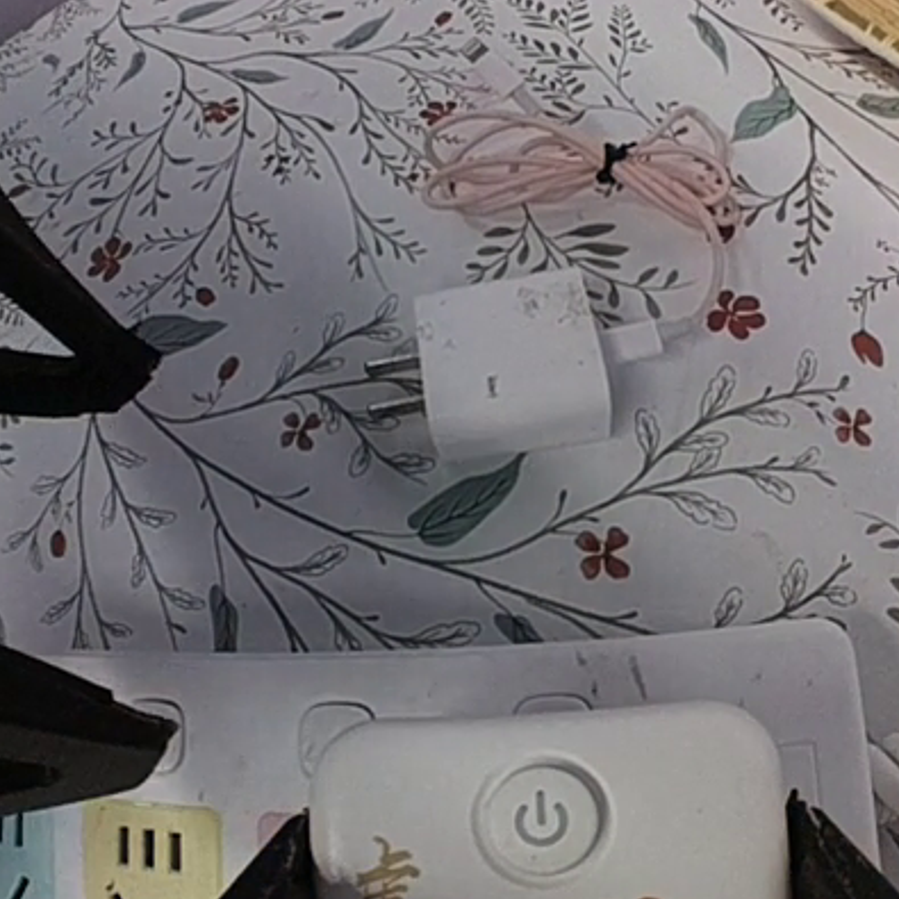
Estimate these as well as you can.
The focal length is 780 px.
Operator: Project the centers of the white power strip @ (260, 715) and the small white charger block @ (513, 367) onto the image's horizontal axis. Which end of the resulting interval, right or left, comes from the small white charger block @ (513, 367)?
A: left
B: right
Robot: B: right
Operator: Once the picture is rotated 180 degrees, which would have the larger top-origin y pixel value, the small white charger block @ (513, 367) or the white power strip?
A: the white power strip
B: the small white charger block
Robot: B: the small white charger block
Operator: If this photo were flipped top-to-bottom, would the small white charger block @ (513, 367) appear to the left or right of the white power strip?
A: right
B: left
Robot: A: right
Operator: If y increases upward from the bottom of the image, is the y of the white power strip minus the y of the small white charger block @ (513, 367) negative or positive?
A: negative
B: positive
Robot: A: negative
